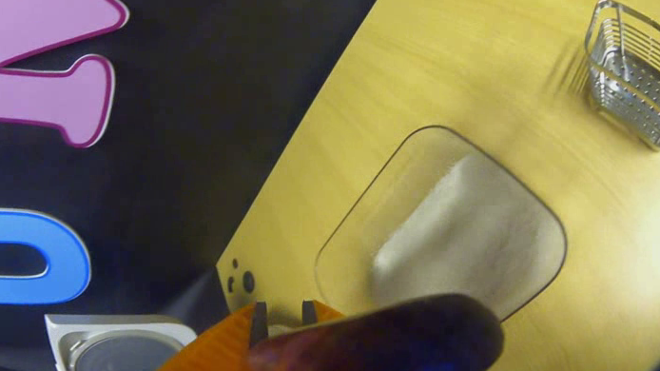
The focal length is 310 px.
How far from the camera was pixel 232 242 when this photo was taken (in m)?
0.687

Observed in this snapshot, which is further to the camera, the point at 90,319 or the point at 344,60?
the point at 344,60

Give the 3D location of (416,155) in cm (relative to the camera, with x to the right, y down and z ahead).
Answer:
(11.1, -4.2, 38.1)

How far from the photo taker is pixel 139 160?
1.148 ft

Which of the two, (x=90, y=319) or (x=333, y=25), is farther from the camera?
(x=333, y=25)

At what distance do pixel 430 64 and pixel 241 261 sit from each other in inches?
23.10

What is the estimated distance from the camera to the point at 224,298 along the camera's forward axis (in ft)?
2.169

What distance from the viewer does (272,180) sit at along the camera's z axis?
0.601 m

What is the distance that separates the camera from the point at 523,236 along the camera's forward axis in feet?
0.850

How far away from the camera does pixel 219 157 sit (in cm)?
45.7

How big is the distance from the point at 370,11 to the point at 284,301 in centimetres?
60.2

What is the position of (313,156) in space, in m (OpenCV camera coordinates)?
(-0.028, -0.056, 0.522)

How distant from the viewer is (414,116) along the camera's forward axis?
0.387 m

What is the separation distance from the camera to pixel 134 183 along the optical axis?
1.196 feet

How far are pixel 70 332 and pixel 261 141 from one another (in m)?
0.437

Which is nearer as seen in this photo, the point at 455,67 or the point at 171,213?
the point at 455,67

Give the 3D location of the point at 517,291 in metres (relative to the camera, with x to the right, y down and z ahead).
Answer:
(0.198, 0.121, 0.254)

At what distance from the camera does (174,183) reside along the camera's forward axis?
16.67 inches

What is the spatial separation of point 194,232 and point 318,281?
0.259 m

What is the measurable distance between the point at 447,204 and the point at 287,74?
12.03 inches

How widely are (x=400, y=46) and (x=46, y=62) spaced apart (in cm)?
45.1
